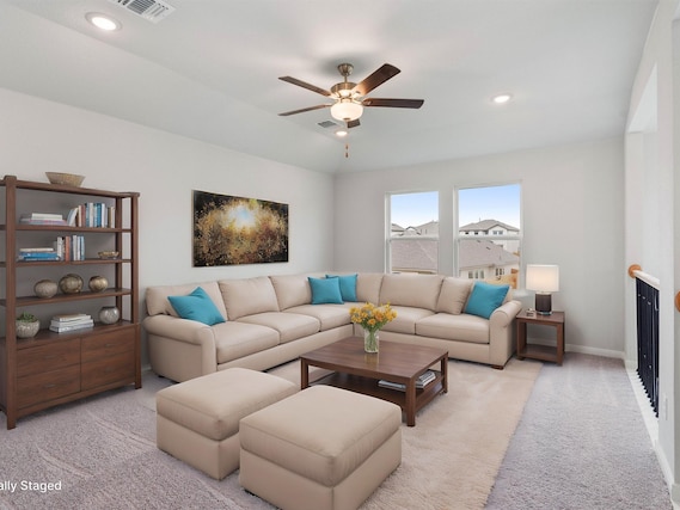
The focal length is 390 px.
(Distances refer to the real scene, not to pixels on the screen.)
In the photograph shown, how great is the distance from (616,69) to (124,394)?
4.95 metres

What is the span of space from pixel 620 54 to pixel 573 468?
9.54 ft

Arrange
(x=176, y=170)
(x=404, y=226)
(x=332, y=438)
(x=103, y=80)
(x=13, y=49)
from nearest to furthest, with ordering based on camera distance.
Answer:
(x=332, y=438) → (x=13, y=49) → (x=103, y=80) → (x=176, y=170) → (x=404, y=226)

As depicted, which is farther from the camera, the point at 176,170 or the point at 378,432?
the point at 176,170

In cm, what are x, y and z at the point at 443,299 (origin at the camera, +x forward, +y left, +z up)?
(502, -133, -57)

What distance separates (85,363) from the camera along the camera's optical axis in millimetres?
3142

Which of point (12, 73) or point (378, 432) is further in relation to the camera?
point (12, 73)

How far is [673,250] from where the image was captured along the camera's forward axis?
202 centimetres

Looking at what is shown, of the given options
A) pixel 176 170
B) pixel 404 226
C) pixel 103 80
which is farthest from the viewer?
pixel 404 226

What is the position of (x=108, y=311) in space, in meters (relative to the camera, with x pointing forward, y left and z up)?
(3.44, 2.07, -0.50)

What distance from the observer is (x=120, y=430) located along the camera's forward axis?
8.96ft

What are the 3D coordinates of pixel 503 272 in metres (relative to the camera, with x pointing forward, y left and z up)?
(5.37, -2.24, -0.25)

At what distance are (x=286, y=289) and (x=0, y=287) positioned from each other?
9.64 ft

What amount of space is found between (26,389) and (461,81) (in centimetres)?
424

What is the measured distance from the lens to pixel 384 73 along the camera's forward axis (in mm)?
2540

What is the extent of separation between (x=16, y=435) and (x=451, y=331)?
391 centimetres

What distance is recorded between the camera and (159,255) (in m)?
4.19

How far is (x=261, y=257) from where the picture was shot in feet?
17.5

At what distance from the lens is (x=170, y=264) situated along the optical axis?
429cm

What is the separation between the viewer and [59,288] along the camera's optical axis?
10.9 ft

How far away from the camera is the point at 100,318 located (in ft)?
11.3

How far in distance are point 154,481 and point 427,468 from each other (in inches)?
60.5

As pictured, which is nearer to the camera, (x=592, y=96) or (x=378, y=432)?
(x=378, y=432)
